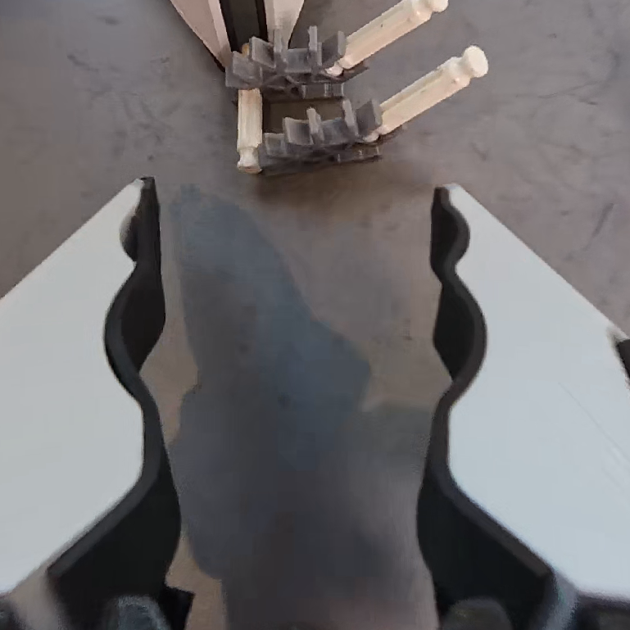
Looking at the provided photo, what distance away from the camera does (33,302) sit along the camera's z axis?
0.322 ft

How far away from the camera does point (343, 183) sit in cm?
16.1

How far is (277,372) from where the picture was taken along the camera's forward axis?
0.158 metres

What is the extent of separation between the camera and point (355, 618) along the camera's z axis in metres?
0.151

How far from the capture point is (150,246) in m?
0.121

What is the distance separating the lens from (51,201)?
0.169m

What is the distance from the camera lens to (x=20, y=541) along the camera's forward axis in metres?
0.068

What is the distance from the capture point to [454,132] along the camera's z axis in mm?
159
